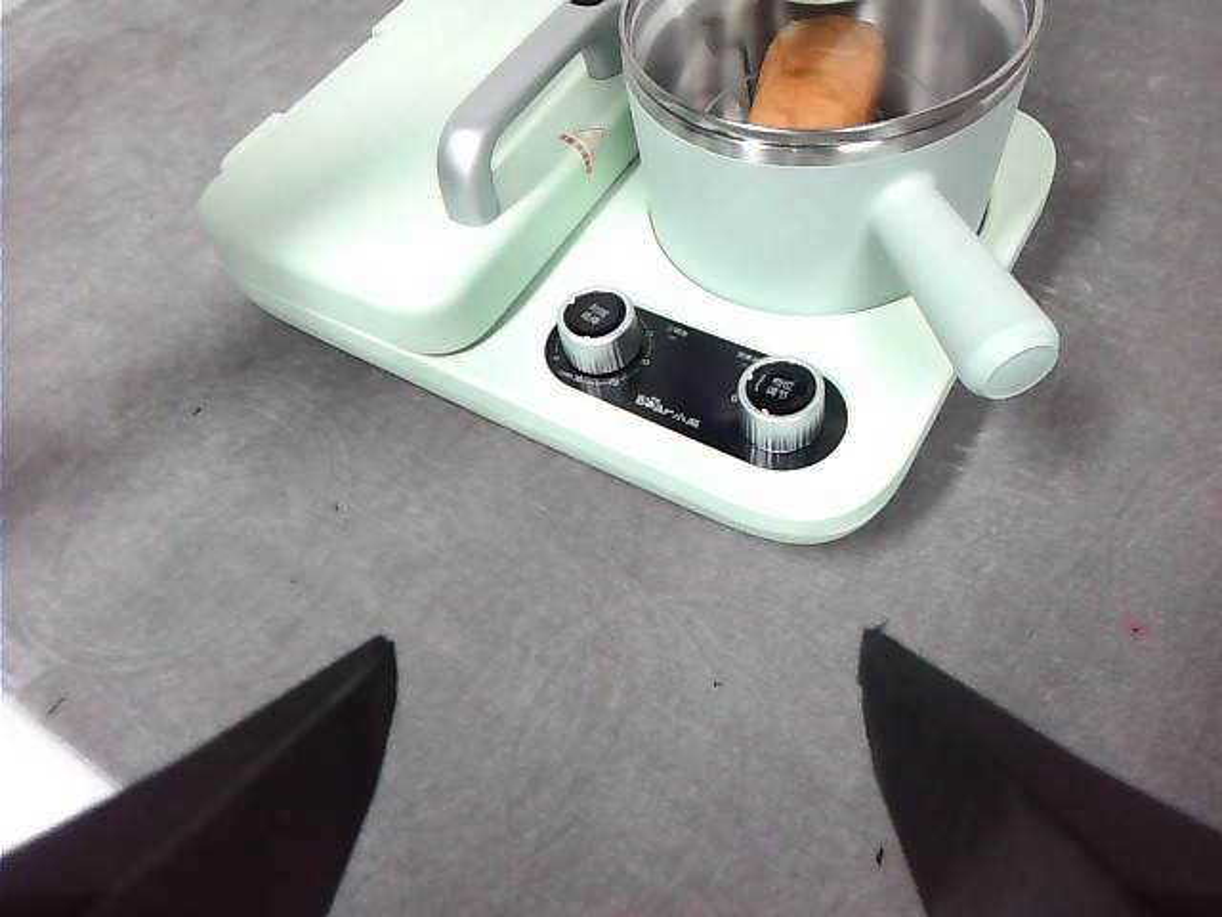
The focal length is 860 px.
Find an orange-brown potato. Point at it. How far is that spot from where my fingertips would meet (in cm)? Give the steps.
Where the fingertips would meet: at (633, 662), depth ≈ 12.3 cm
Orange-brown potato: at (823, 73), depth ≈ 32.2 cm
Forward = object depth - fingertip depth = 32.2 - 12.3 = 19.9 cm
Right of the fingertips ≈ 7.2 cm
Down from the fingertips ≈ -17.2 cm
Total distance = √(forward² + right² + down²) = √(19.9² + 7.2² + (-17.2)²) = 27.3 cm
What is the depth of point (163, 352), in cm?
48.9
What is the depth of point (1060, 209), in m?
0.455
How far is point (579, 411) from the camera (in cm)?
35.8
